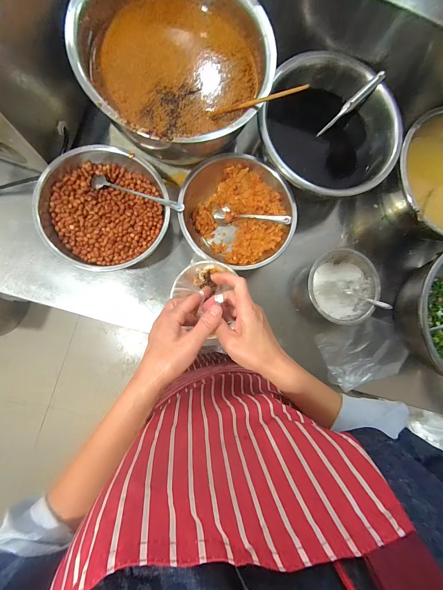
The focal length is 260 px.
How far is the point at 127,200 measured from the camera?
0.48 m

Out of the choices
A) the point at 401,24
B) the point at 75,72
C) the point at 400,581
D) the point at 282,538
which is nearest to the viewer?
the point at 400,581

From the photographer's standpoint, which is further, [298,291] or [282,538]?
[298,291]

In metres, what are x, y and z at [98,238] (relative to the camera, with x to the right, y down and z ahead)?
(-0.213, -0.099, 0.450)

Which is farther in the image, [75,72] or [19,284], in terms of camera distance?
[19,284]

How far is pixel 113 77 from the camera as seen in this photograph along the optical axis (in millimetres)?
435

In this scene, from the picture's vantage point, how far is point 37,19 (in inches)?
15.79

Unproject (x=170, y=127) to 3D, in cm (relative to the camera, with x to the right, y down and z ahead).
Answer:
(-8.7, -28.5, 44.1)

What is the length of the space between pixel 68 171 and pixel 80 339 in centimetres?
100.4

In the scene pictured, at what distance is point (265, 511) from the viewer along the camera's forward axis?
0.17m

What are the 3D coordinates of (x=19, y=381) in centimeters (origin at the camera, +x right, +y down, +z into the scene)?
(-96.7, 41.4, 123.9)

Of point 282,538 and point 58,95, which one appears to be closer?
point 282,538

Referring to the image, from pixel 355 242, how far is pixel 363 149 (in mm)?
219

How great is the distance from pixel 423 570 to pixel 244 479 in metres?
0.10

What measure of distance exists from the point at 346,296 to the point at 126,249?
0.44m

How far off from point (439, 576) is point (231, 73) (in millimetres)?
639

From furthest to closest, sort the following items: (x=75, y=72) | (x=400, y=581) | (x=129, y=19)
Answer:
1. (x=129, y=19)
2. (x=75, y=72)
3. (x=400, y=581)

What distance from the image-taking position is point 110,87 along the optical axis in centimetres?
43.2

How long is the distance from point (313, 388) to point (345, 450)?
111mm

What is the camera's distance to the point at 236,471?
198 mm

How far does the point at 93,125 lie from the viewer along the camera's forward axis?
0.51m

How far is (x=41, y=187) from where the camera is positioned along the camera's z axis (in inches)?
16.73

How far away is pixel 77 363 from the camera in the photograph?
4.181 feet
